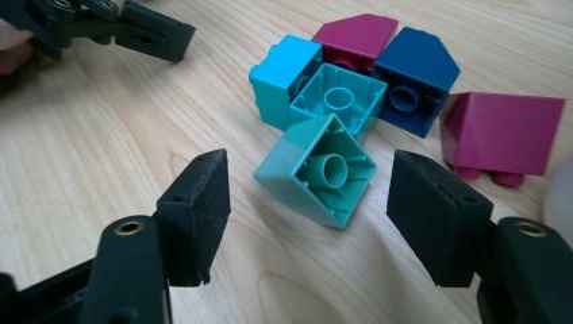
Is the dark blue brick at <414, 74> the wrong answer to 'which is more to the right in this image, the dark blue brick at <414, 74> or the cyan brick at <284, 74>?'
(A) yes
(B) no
(B) no
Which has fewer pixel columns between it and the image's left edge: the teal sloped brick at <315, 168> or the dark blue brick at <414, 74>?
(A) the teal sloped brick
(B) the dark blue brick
(A) the teal sloped brick
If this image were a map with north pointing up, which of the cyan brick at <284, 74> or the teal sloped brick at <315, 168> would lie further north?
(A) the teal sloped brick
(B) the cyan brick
(B) the cyan brick
